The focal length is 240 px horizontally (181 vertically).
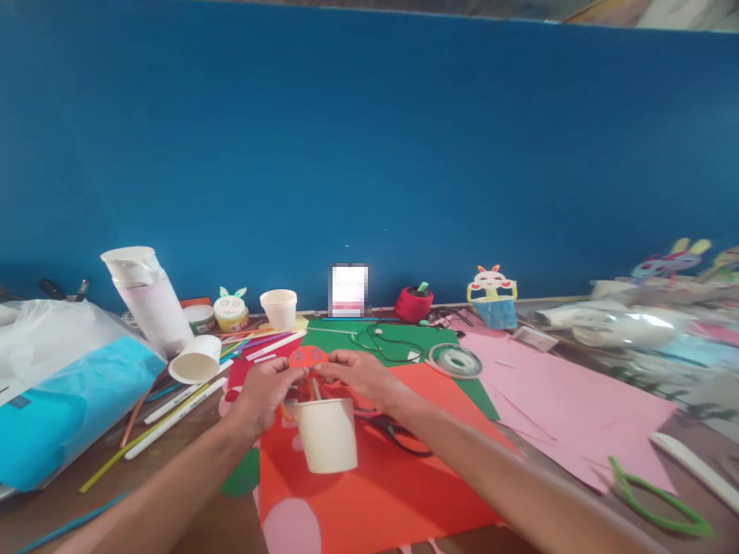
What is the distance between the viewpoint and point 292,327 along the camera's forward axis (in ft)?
1.544

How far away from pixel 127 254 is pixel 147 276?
4.9 cm

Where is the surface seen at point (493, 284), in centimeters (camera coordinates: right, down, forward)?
(24.1, 2.1, 57.4)

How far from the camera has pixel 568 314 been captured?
55.8cm

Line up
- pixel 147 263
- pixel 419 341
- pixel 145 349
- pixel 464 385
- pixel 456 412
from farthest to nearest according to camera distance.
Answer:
pixel 419 341
pixel 464 385
pixel 456 412
pixel 145 349
pixel 147 263

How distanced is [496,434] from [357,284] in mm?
333

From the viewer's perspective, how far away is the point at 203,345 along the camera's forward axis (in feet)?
1.143

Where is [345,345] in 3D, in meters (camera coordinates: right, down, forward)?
(-0.046, 0.170, 0.450)

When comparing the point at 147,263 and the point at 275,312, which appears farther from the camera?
the point at 275,312

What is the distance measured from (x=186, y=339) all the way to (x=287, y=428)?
0.245 metres

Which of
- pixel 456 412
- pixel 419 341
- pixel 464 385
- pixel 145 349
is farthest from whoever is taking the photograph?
pixel 419 341

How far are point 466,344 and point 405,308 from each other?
0.134 metres

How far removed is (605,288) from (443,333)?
40.8 centimetres

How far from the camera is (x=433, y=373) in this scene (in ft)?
1.397

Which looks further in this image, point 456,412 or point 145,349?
point 456,412

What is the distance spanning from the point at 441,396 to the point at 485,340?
196mm

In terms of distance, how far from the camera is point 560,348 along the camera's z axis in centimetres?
53.7

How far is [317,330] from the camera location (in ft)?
1.582

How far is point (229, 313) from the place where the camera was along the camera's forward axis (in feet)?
1.362

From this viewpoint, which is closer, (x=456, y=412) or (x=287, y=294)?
(x=456, y=412)

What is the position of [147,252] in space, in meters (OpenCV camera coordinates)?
(-0.296, -0.044, 0.263)

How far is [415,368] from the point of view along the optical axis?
430mm

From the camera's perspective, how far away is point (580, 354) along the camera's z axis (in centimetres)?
52.8
